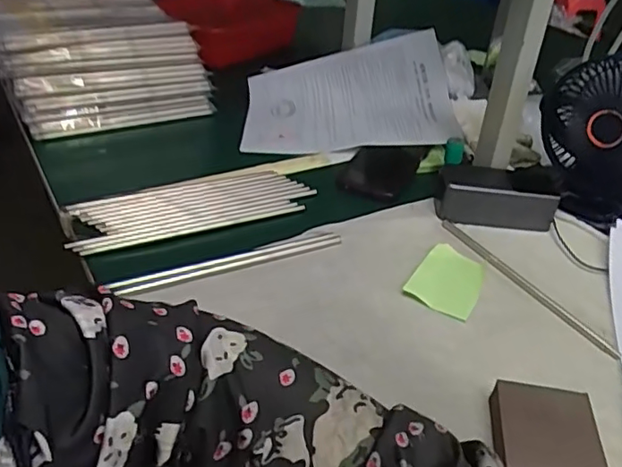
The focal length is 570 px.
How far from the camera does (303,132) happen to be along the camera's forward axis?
2.670 ft

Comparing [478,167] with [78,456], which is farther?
[478,167]

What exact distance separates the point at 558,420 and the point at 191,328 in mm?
283

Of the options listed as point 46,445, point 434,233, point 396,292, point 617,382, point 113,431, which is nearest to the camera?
point 46,445

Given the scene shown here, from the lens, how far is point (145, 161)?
83.6 centimetres

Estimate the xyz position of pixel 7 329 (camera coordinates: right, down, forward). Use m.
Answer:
(-0.111, 0.035, 0.219)

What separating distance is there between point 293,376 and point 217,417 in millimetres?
36

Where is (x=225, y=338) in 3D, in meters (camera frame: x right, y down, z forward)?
(-0.038, 0.047, 0.258)

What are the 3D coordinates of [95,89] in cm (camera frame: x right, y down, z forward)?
(-28.4, -19.2, 78.7)

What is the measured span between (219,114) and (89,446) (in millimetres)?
702

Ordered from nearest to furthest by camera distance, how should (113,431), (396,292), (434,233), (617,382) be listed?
(113,431) < (617,382) < (396,292) < (434,233)

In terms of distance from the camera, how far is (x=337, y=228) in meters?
0.61

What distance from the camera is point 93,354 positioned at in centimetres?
23.2

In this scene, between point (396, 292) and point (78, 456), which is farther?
point (396, 292)

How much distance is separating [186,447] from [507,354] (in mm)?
318

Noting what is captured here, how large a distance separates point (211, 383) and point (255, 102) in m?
0.70

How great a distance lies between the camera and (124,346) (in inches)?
9.35

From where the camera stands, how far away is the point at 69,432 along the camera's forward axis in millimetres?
214

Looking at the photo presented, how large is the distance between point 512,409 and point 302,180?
0.39m

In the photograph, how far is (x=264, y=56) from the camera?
42.38 inches

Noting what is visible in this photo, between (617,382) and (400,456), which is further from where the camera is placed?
(617,382)

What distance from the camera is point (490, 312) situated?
0.52m

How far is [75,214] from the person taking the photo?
0.61 meters
